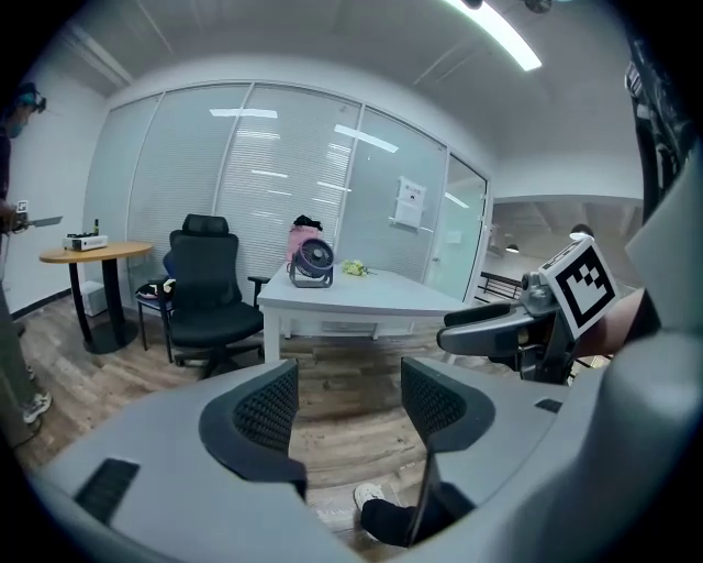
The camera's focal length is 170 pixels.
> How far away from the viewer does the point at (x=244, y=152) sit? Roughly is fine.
42 in
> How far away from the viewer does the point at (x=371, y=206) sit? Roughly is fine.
59 in
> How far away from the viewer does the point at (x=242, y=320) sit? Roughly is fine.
33 in
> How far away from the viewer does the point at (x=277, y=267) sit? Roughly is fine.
55 in
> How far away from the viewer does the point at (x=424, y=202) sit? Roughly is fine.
65 in
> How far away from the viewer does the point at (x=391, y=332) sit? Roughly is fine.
75 in
